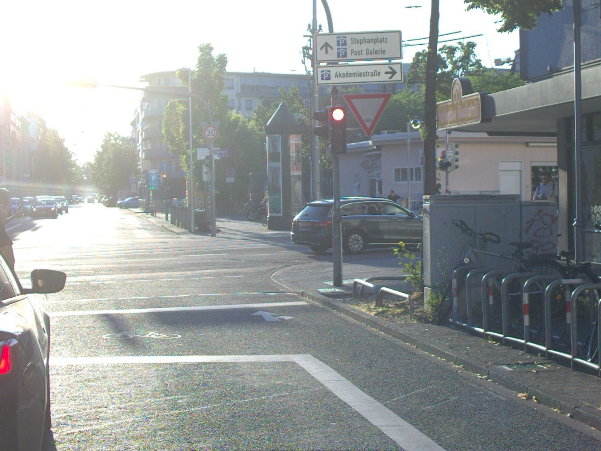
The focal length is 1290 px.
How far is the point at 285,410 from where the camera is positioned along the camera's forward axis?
957 centimetres

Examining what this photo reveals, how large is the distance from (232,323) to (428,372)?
498 cm

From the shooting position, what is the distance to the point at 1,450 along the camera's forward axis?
4746mm

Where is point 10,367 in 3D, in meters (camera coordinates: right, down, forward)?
(-1.13, 0.55, 5.03)

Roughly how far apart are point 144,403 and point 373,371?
2.70 meters

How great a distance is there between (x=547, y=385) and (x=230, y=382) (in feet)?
8.72

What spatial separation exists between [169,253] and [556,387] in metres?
24.2

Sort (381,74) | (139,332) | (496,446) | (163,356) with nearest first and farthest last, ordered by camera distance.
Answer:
(496,446)
(163,356)
(139,332)
(381,74)

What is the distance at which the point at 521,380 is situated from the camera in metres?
10.7

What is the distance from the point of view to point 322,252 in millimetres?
33857

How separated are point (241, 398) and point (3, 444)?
5.33 meters

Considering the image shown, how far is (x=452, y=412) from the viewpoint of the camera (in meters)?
9.48

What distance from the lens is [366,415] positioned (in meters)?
9.36

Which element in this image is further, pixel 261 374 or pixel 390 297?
pixel 390 297

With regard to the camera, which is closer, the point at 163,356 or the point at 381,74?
the point at 163,356

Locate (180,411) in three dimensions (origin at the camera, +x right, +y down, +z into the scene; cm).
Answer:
(-88, 136, 946)

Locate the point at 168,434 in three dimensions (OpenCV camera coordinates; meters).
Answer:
(-0.88, 1.39, 8.61)

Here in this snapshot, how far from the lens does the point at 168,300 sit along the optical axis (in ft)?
65.1

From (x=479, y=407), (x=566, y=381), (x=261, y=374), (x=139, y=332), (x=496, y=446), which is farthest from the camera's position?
(x=139, y=332)

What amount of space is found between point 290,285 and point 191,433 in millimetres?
14847

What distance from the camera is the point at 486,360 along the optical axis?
12.0 m

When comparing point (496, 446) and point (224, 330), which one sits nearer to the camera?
point (496, 446)

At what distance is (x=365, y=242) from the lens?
33.1 metres
